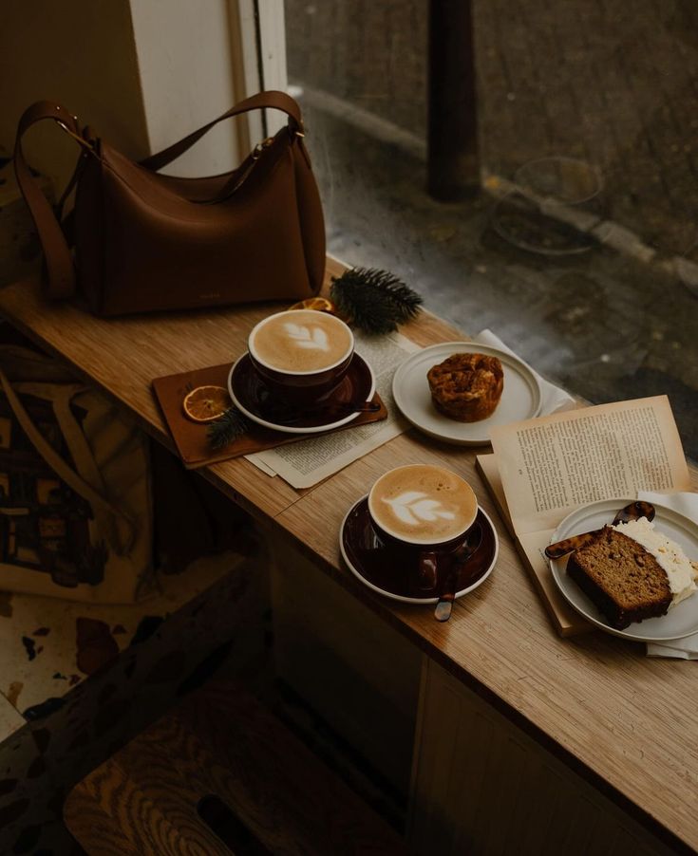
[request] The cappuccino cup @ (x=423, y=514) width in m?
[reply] 0.11 m
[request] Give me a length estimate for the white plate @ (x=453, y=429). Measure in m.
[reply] 0.16 m
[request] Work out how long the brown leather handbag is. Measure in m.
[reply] 0.31 m
